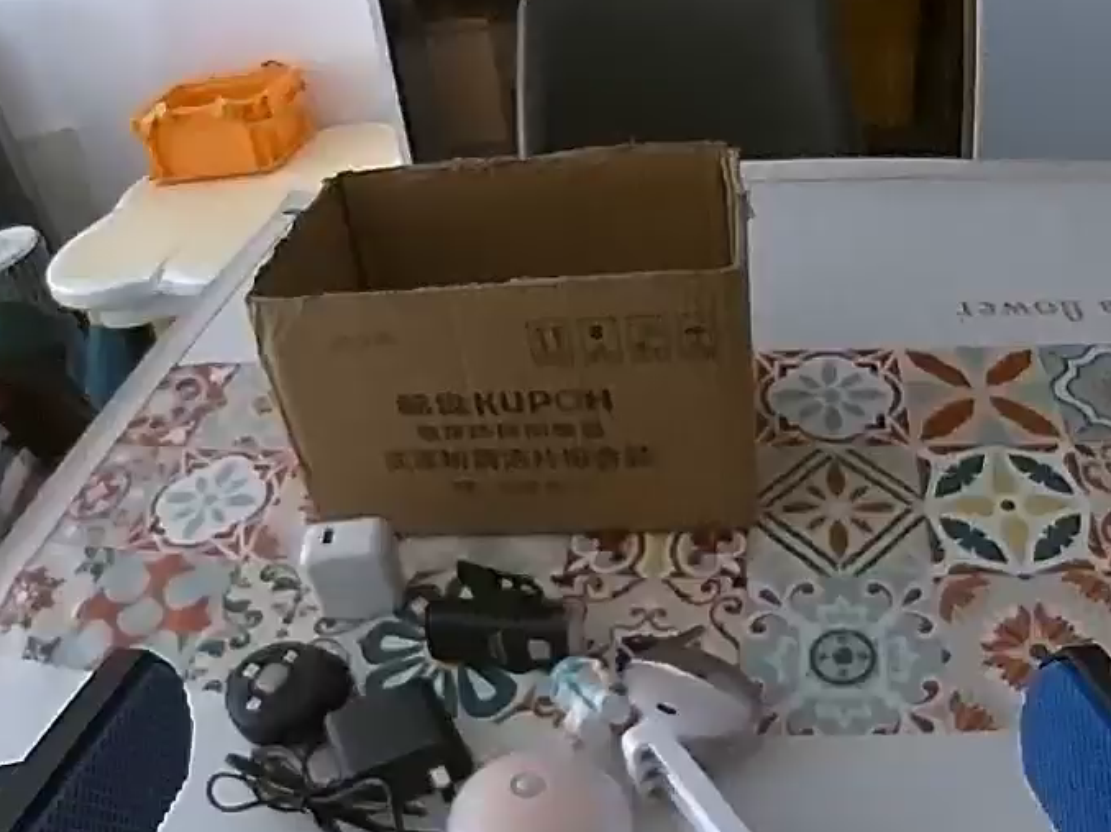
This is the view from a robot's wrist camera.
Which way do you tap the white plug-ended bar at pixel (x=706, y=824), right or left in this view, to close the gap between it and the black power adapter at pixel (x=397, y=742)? left
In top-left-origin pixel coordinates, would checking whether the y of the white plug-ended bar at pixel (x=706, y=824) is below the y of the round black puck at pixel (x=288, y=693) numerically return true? no
